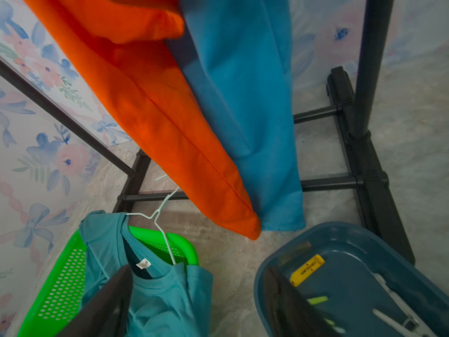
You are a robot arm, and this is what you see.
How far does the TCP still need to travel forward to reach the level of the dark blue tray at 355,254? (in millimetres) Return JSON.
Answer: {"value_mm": 124}
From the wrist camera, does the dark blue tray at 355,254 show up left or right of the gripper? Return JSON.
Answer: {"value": "right"}
